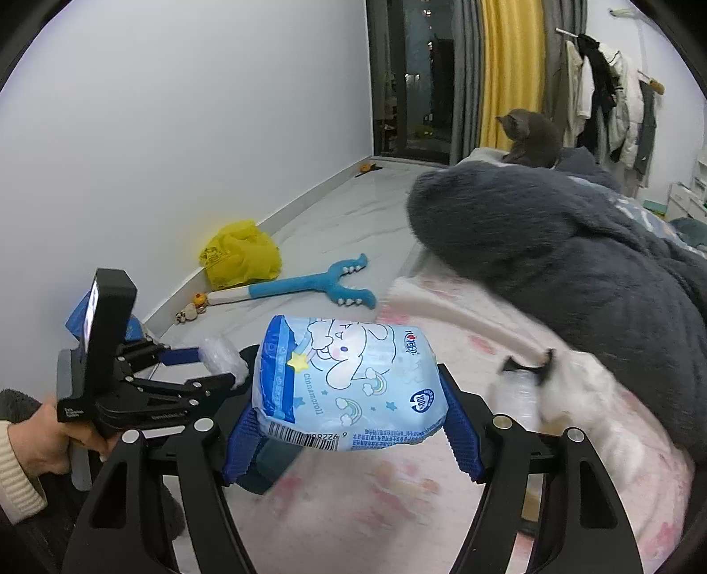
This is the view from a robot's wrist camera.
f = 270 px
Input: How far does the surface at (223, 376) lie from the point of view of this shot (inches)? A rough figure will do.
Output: 9
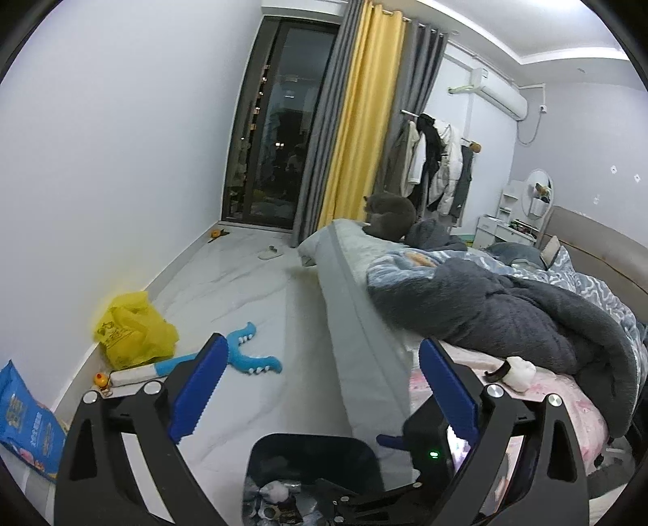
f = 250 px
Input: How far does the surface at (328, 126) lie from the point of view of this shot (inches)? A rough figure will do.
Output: 68
